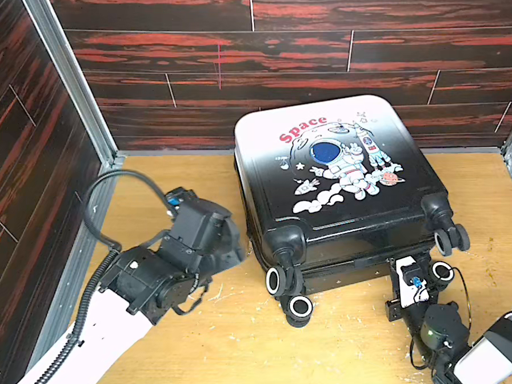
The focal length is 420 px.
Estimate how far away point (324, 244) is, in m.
0.782
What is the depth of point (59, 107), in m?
1.018
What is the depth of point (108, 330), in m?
0.443
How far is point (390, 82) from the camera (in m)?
1.063
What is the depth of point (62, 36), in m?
0.972
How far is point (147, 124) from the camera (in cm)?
117.0
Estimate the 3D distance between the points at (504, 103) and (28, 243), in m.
1.223
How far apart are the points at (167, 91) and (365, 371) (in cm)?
81.5
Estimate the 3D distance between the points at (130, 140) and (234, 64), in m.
0.433
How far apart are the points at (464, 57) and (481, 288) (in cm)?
54.8
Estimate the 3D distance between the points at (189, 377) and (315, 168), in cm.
49.5
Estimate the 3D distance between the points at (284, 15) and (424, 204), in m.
0.507
